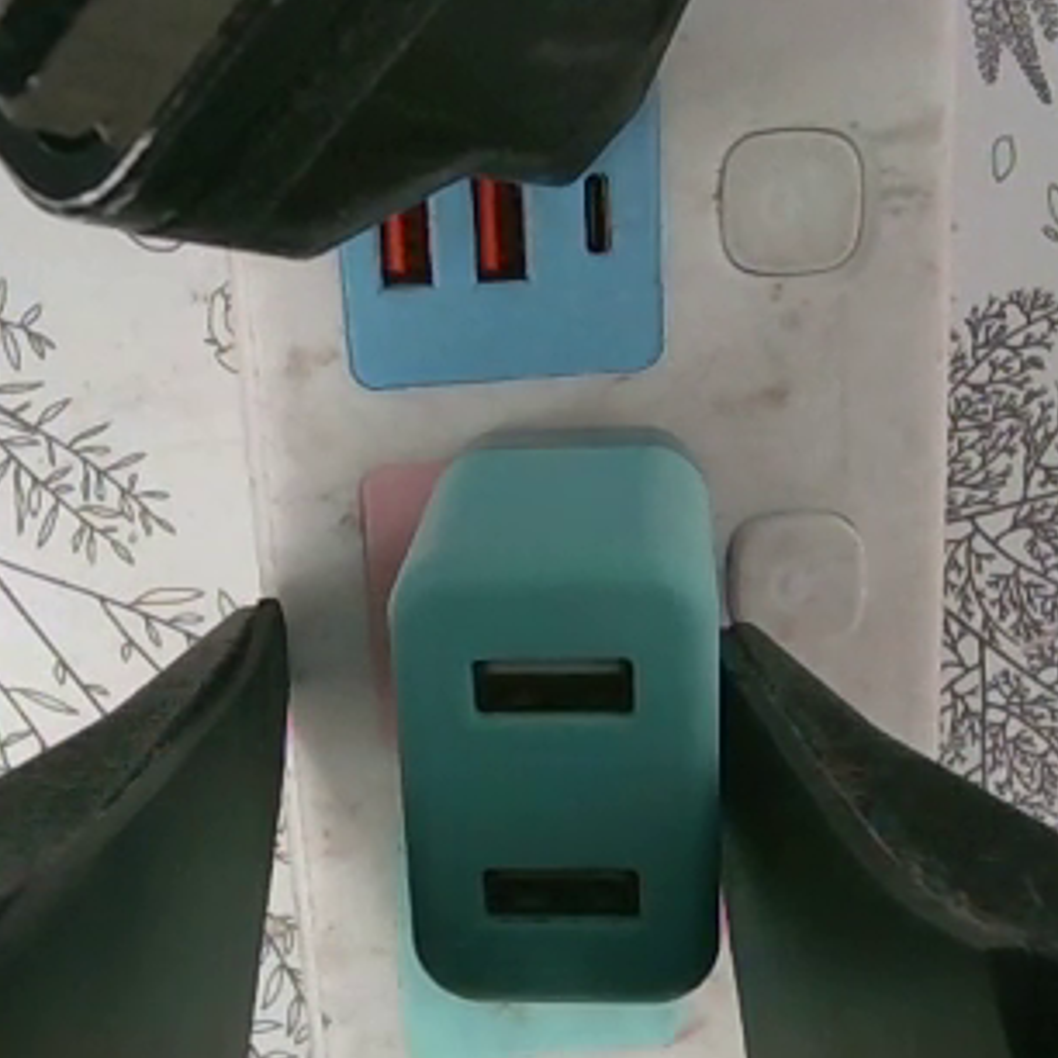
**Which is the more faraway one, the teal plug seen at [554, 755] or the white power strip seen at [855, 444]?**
Probably the white power strip.

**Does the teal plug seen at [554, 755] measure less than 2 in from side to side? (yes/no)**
Yes

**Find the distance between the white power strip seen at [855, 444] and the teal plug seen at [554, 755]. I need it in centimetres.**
5.6 cm or so.

